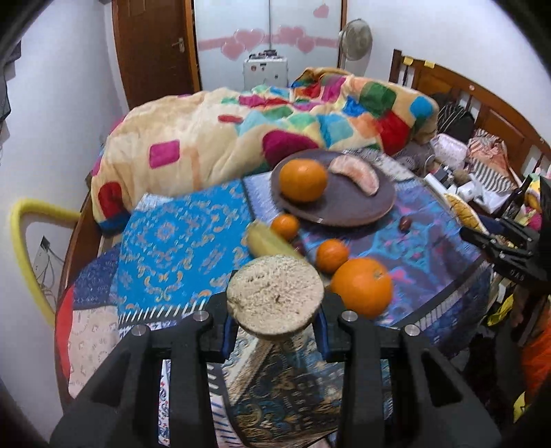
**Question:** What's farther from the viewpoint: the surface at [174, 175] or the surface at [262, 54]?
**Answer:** surface at [262, 54]

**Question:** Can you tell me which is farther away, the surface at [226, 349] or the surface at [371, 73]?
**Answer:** surface at [371, 73]

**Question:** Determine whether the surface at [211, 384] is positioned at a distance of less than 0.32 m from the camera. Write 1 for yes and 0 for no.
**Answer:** 1

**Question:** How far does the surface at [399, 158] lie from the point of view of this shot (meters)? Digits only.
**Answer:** 0.649

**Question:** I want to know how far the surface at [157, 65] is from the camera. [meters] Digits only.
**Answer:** 1.628

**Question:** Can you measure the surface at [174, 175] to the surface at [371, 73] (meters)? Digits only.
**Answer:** 1.963

